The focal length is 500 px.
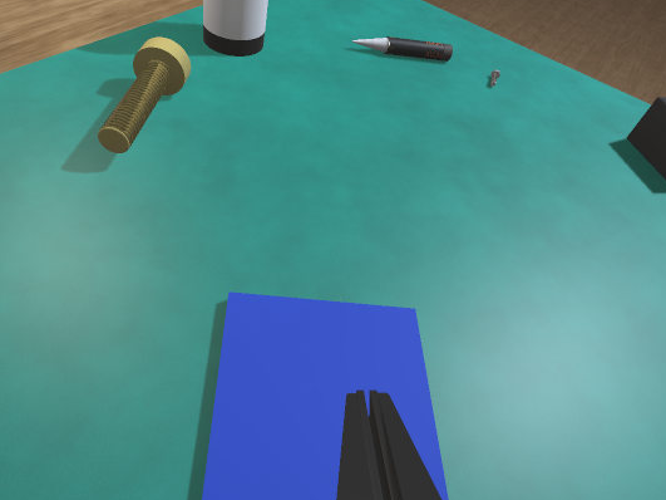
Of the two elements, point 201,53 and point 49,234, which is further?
point 201,53

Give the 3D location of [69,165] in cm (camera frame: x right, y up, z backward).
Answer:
(-16.5, 5.3, -30.7)

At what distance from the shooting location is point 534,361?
0.282 m

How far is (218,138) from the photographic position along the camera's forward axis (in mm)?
352

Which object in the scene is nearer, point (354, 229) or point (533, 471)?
point (533, 471)

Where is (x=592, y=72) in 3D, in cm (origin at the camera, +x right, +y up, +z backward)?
(112.8, 77.3, -218.3)

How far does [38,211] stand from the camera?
27.9 centimetres

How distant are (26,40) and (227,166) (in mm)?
385

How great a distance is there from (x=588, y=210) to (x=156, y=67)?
335mm

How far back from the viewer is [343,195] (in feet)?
1.111

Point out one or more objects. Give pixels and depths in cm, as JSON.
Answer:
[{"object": "marker", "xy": [409, 48], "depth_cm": 47.7}, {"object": "tile", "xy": [302, 400], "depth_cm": 23.2}, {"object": "bolt", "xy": [146, 91], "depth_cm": 32.8}]

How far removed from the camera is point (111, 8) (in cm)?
60.8

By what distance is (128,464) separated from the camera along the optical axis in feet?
0.678

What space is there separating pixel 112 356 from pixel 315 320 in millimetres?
99

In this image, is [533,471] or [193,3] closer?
[533,471]

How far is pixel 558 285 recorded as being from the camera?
1.061 feet

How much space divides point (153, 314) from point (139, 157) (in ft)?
0.402

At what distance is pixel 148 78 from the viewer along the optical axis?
1.101ft
